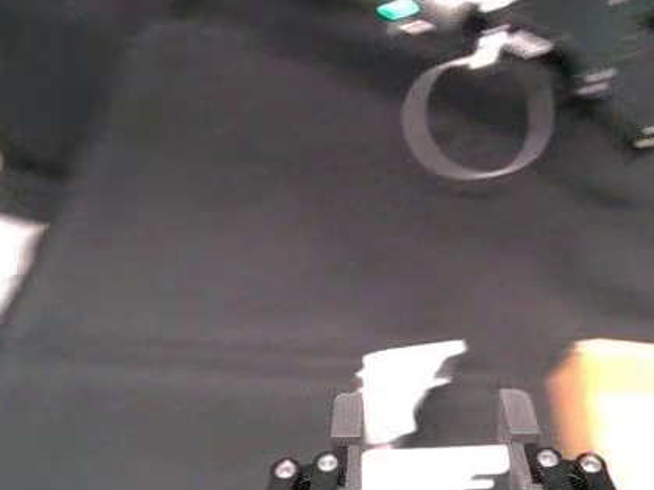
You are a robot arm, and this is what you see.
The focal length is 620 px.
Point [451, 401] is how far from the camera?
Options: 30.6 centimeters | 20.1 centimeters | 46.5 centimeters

30.6 centimeters

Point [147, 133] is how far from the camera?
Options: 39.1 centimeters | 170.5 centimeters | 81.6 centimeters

39.1 centimeters

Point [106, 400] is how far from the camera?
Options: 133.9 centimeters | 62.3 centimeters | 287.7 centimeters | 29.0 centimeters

29.0 centimeters

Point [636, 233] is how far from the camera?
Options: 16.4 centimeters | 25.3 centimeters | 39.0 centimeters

39.0 centimeters

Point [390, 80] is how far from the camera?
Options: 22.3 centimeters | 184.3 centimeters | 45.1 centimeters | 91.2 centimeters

45.1 centimeters

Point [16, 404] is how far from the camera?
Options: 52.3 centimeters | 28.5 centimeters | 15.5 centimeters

28.5 centimeters

